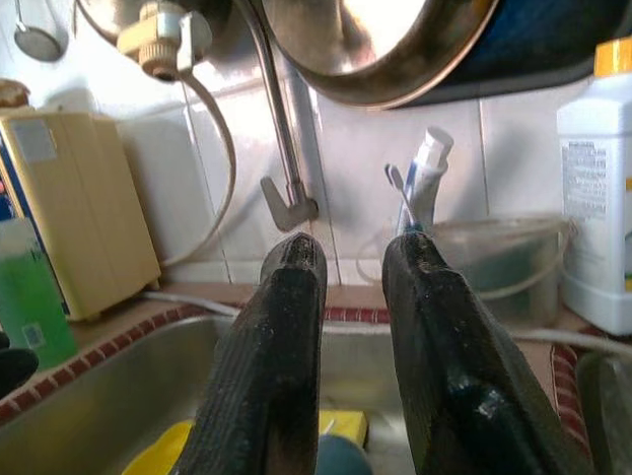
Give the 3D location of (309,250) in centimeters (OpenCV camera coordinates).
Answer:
(-0.1, 0.3, 9.2)

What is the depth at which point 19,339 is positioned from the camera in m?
0.455

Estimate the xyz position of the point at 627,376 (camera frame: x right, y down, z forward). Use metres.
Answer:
(0.238, 0.106, 0.311)

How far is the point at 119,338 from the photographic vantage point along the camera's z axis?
519 millimetres

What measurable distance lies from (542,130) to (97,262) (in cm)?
56.7

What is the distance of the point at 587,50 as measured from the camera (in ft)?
1.093

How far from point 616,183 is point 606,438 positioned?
190mm

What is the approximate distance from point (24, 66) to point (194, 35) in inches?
23.06

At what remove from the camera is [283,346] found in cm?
6.1

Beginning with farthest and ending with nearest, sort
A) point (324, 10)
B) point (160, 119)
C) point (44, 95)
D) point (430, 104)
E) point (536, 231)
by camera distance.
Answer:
point (44, 95) → point (160, 119) → point (430, 104) → point (324, 10) → point (536, 231)

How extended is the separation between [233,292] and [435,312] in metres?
0.554

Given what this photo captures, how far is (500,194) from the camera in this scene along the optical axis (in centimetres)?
42.9

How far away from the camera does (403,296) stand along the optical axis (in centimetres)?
8.3

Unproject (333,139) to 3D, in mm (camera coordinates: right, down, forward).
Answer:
(21, -120, 497)

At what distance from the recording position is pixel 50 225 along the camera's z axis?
20.01 inches

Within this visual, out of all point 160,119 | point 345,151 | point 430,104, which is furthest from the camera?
point 160,119

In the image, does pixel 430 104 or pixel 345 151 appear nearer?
pixel 430 104

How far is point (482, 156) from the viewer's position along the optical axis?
427 millimetres

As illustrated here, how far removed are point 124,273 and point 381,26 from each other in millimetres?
482

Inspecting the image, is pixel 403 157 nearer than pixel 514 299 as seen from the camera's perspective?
No

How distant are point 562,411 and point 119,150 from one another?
62.0 centimetres

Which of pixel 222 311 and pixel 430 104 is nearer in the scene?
pixel 430 104

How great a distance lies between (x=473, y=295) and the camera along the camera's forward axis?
72mm
